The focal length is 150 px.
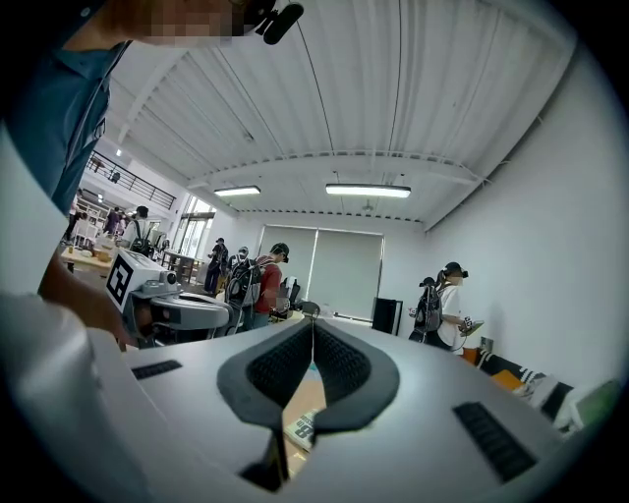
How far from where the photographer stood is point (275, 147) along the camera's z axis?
1.769m

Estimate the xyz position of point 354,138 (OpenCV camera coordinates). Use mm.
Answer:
(444, -1288, 1450)

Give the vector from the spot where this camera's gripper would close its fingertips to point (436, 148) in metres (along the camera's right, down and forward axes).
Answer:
(1.412, -1.224, 1.131)

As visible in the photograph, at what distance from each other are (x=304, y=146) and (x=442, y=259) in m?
3.024

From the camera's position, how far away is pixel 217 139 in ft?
5.302

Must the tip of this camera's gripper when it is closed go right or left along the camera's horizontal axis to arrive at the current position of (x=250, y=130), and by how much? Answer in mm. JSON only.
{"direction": "left", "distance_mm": 817}

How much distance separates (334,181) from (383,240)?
1.889m

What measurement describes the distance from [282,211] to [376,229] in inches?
100.63

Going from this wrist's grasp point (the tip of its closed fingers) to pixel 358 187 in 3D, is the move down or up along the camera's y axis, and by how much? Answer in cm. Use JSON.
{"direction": "up", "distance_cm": 86.7}

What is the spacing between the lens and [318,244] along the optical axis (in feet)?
12.554

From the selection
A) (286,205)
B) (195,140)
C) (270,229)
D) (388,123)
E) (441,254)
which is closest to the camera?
(388,123)

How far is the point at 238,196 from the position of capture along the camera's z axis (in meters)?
3.397

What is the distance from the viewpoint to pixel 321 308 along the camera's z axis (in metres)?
3.280

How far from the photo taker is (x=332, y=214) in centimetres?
367.7

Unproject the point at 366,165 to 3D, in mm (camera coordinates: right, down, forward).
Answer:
(640, -1070, 1691)

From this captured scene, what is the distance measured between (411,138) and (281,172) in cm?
178.9

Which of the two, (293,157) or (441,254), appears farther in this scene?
(441,254)

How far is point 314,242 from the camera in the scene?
385.4cm

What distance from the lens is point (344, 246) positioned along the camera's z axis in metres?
3.643

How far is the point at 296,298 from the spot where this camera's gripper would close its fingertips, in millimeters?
3728

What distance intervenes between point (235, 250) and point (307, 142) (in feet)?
12.234

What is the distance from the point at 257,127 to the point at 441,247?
11.812ft

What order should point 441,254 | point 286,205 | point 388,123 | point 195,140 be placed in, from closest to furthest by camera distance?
point 388,123
point 195,140
point 441,254
point 286,205

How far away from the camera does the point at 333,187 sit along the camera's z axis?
6.268ft

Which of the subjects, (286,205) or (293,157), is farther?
(286,205)

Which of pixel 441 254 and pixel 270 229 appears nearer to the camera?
pixel 441 254

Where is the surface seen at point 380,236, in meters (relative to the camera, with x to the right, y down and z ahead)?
(1.583, -0.323, 3.436)
